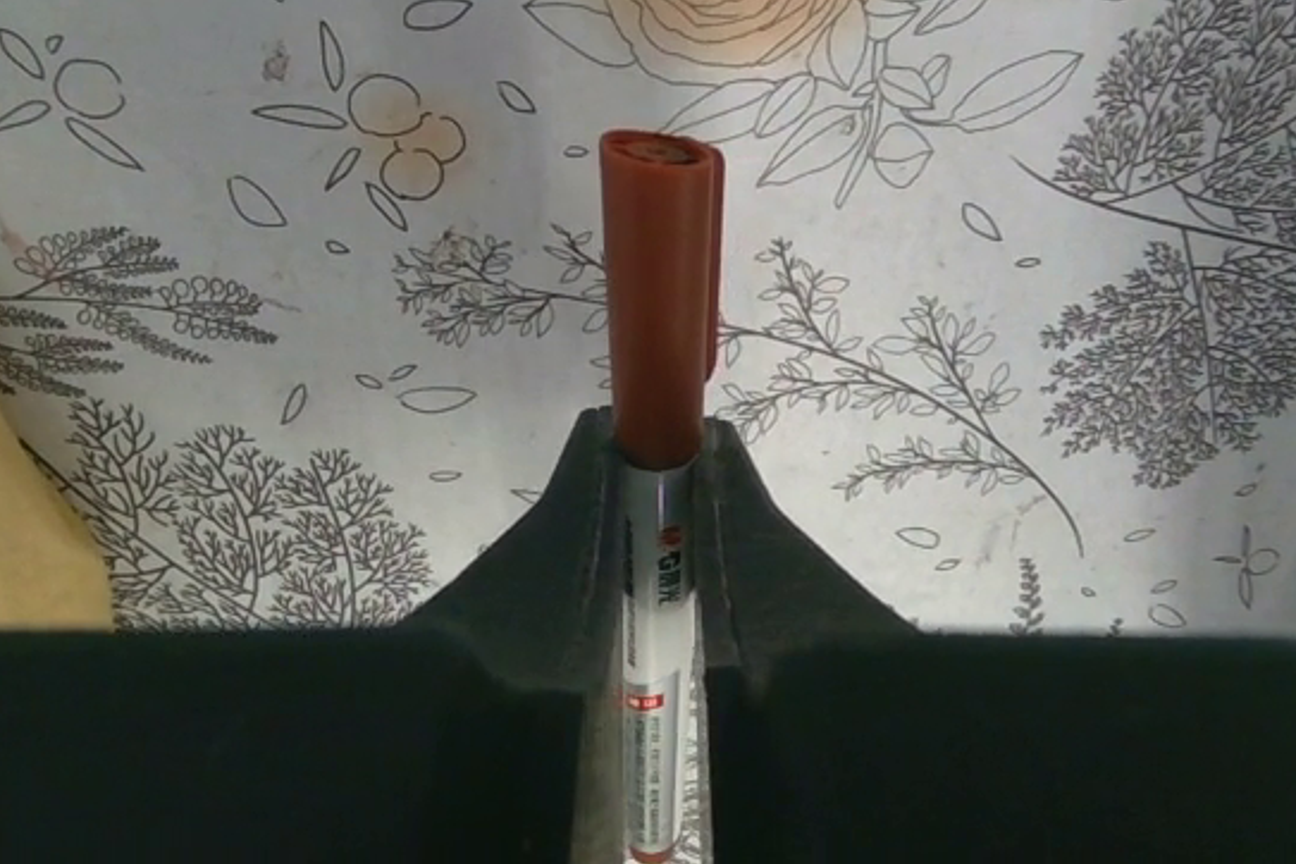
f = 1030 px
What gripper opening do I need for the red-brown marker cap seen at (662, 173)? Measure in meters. ~0.012 m
